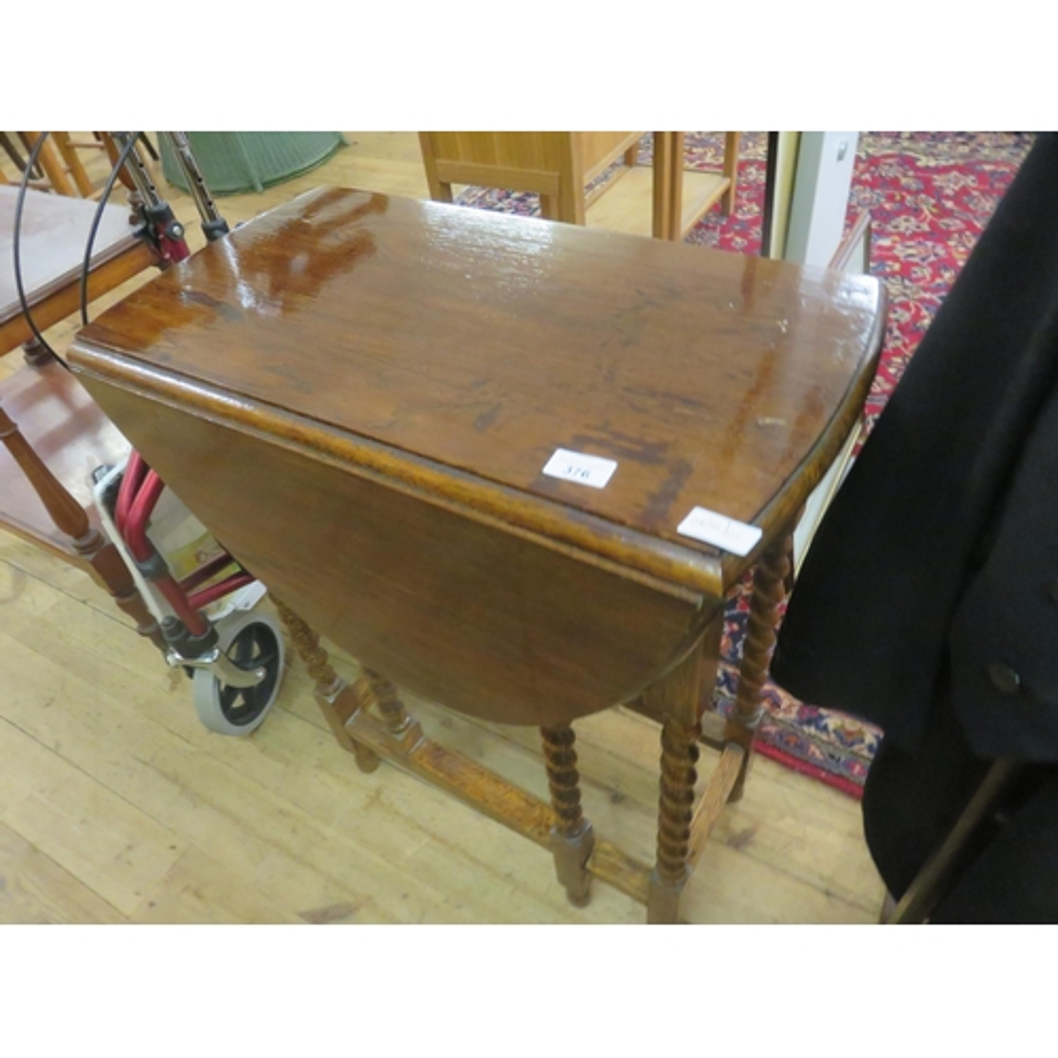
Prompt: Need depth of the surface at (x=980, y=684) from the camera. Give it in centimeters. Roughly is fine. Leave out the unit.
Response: 74

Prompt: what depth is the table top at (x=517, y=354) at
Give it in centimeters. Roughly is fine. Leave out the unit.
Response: 93

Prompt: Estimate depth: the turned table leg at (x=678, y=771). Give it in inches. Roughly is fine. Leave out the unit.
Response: 41

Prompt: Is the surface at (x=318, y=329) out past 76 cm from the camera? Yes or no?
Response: yes

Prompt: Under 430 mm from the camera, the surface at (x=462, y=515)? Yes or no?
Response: no

